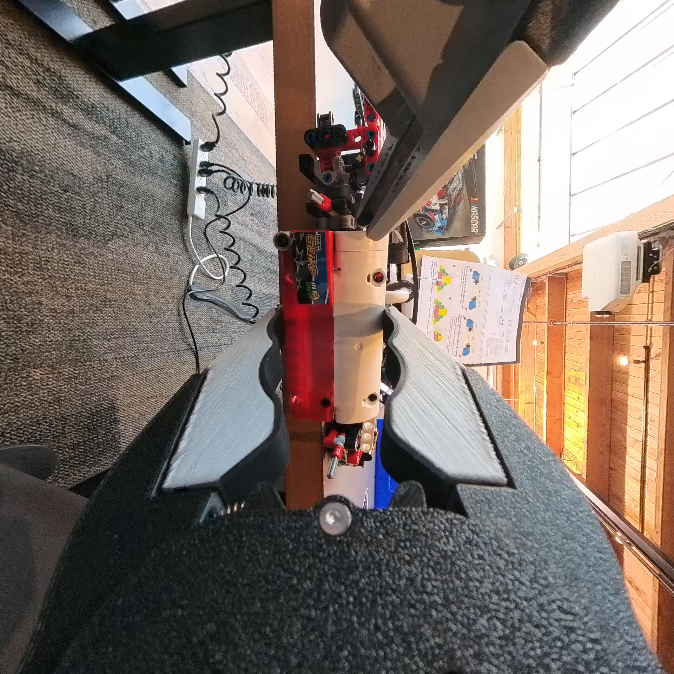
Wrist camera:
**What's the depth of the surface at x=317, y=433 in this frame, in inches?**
Close to 8.3 inches.

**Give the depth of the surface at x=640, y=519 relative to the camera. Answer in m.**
3.410 meters, roughly.

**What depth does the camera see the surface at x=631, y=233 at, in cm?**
That's 257.3 centimeters.

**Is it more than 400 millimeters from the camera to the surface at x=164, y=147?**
Yes

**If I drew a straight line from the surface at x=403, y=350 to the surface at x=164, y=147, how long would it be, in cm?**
The distance is about 113.8 centimeters.

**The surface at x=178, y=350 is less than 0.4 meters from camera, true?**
No

